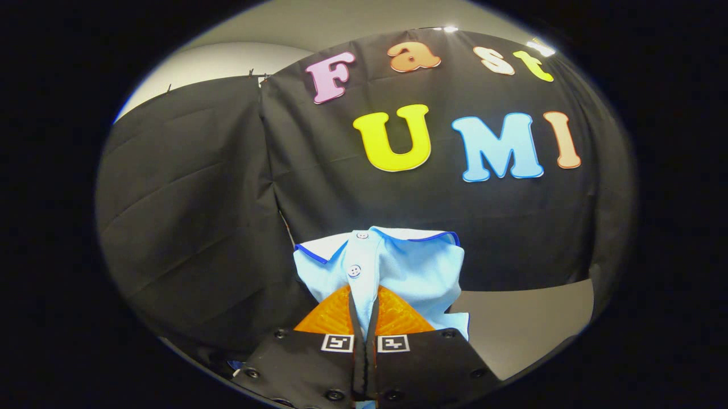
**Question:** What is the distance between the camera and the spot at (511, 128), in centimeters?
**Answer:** 50.6 centimeters.

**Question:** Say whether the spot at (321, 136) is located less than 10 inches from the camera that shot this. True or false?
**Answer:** False

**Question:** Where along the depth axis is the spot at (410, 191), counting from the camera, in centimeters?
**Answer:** Approximately 77.3 centimeters.

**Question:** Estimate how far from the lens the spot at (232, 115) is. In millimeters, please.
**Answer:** 614 millimeters or so.

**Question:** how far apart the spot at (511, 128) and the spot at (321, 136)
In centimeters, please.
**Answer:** I get 82.7 centimeters.

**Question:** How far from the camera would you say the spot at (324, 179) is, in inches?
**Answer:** Around 32.8 inches.

